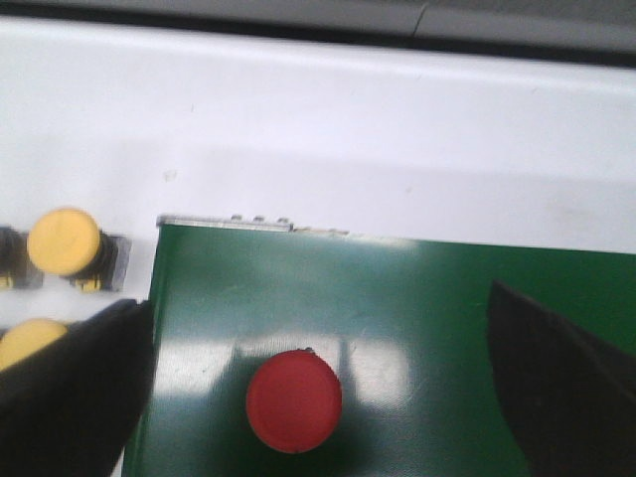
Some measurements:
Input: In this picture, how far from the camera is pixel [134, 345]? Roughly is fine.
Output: 10 centimetres
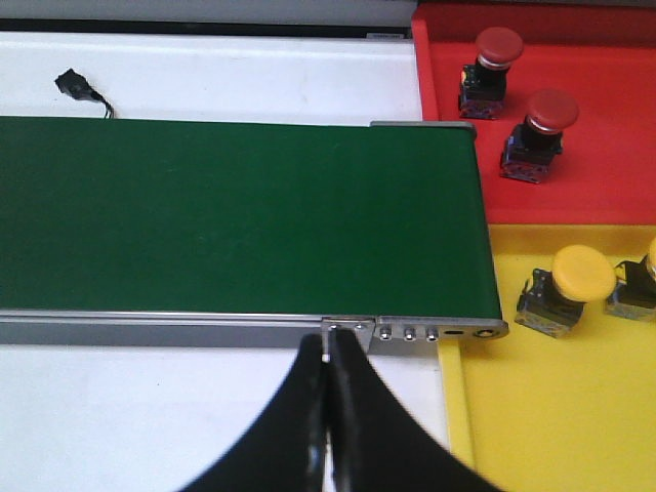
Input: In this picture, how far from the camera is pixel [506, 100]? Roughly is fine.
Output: 47 centimetres
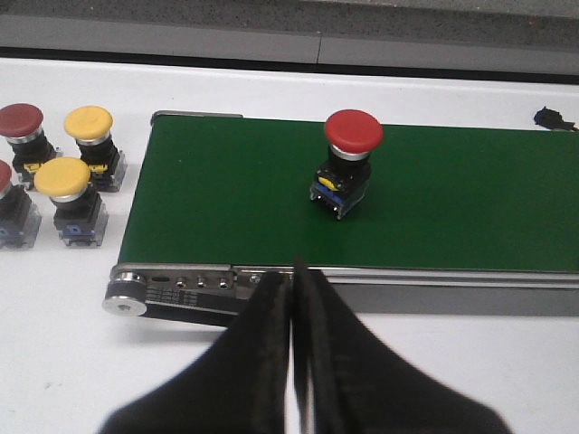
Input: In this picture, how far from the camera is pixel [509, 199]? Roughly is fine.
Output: 36 centimetres
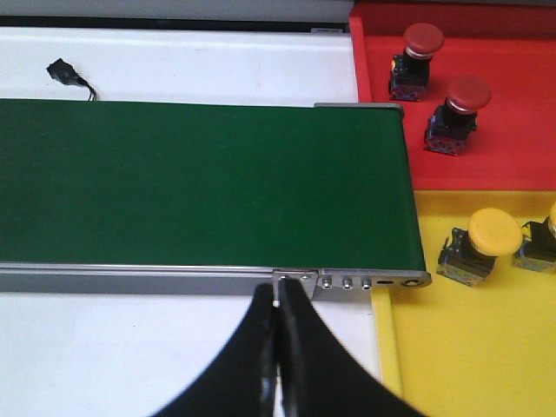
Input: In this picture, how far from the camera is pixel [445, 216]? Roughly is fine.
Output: 39 centimetres
